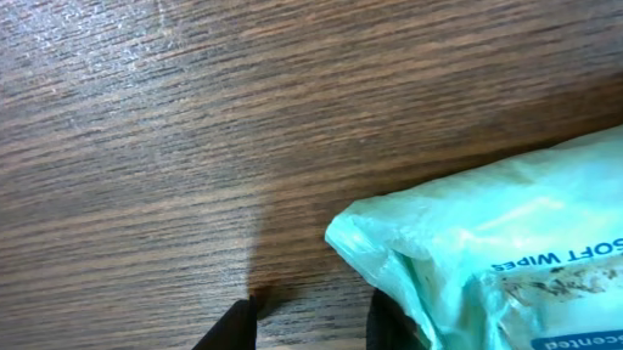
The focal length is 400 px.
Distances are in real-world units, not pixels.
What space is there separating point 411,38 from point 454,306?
2.01 inches

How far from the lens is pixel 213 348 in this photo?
68 millimetres

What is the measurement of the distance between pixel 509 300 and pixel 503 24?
0.05m

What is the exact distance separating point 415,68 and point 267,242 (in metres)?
0.05

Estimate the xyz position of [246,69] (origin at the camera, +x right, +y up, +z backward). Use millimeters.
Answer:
(-12, 20, -76)

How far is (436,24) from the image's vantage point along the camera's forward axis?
0.07 m

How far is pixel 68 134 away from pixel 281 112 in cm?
4.8

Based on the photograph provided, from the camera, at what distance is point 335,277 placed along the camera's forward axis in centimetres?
9.3

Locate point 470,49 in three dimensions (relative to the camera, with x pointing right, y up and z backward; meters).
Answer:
(0.028, 0.022, -0.070)

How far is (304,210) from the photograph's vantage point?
86 millimetres

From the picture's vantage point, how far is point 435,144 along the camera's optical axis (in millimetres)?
77

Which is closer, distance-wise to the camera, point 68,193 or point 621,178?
point 621,178

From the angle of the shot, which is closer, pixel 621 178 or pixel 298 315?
pixel 621 178

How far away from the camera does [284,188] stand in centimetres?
8.5

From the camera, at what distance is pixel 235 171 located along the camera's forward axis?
8.5cm

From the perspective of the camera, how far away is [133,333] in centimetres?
10.8

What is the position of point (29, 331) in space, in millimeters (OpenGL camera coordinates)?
(-81, -45, -113)

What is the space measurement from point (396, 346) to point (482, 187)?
0.106 feet

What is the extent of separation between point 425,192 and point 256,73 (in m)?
0.04

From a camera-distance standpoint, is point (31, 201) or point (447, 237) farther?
point (31, 201)

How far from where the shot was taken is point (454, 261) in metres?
0.07
